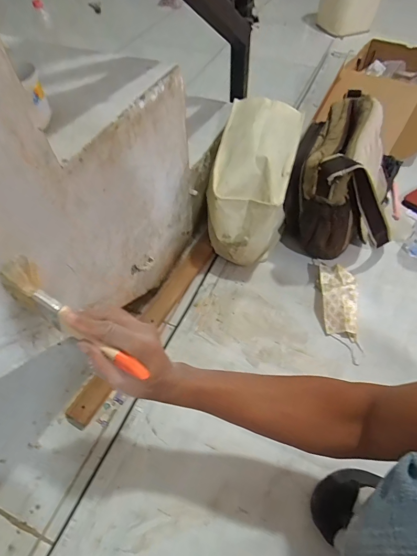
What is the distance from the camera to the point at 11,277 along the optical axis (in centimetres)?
34.6

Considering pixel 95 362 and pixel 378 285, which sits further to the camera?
pixel 378 285

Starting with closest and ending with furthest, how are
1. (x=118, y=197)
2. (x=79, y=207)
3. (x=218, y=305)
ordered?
(x=79, y=207)
(x=118, y=197)
(x=218, y=305)

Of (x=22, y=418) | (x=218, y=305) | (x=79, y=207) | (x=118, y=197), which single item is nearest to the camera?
(x=79, y=207)

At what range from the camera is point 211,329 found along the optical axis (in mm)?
688

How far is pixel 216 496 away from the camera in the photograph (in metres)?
0.504

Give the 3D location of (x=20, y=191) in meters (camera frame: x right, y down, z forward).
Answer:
(-0.183, -0.082, 0.337)

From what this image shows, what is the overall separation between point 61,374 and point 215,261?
0.401 m

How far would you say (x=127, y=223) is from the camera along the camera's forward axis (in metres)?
0.533

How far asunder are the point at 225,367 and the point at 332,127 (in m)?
0.553

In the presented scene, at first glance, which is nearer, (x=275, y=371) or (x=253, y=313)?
(x=275, y=371)

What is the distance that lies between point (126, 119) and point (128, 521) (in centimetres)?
56.8

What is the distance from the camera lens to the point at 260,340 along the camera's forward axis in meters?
0.670

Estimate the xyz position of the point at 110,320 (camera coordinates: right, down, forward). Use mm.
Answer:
(-106, 47, 367)

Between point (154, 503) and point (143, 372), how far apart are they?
0.279 metres

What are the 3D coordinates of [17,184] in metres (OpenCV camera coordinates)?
(-0.183, -0.088, 0.331)

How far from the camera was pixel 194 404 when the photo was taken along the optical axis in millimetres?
402

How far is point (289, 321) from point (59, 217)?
18.62 inches

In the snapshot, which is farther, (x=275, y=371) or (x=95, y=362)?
(x=275, y=371)

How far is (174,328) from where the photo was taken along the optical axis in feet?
2.264

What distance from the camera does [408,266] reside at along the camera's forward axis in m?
0.760

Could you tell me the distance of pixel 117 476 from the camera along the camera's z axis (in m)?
0.524

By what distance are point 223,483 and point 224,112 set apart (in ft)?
2.521
